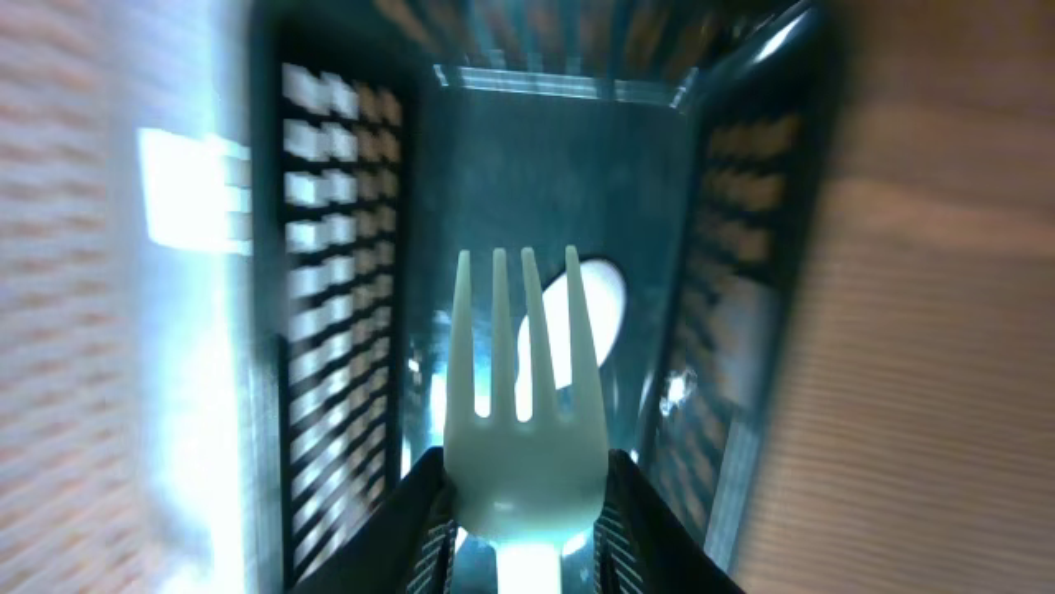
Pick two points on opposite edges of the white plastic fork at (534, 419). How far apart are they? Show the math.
Real size ≈ 2.6 cm
Edge pixels: (447, 419), (604, 419)
Size in the image = 604 - 447 = 157 px
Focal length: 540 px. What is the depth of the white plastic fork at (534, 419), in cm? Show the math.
Distance from the camera = focal length * real size / size in the image = 540 * 2.6 / 157 = 8.9 cm
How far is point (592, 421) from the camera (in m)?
0.088
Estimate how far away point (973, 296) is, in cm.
19.1
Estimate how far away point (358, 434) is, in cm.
19.4
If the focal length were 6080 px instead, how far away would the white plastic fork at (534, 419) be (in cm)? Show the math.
Distance from the camera = focal length * real size / size in the image = 6080 * 2.6 / 157 = 100.7 cm
